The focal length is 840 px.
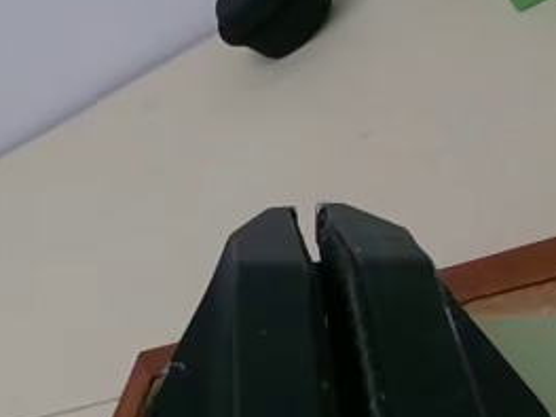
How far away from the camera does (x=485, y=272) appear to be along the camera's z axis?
30.0 cm

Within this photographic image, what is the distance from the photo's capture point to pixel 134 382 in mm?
389

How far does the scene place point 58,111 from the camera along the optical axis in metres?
0.77

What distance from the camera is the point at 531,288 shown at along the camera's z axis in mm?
285

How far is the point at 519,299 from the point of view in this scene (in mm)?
286

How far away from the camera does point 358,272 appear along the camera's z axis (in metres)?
0.08
